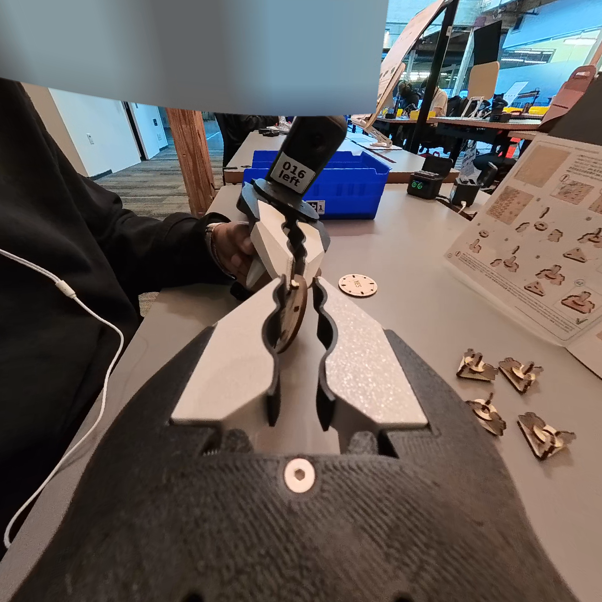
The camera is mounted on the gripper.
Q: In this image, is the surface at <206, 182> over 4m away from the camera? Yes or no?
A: No
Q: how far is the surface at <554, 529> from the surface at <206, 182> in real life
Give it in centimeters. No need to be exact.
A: Roughly 213cm
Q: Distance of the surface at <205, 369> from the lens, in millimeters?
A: Roughly 77mm
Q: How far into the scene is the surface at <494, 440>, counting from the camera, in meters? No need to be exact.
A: Roughly 0.19m
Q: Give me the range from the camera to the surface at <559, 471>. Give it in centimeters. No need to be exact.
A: Roughly 18cm
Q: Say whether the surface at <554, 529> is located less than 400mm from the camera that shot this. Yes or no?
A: Yes
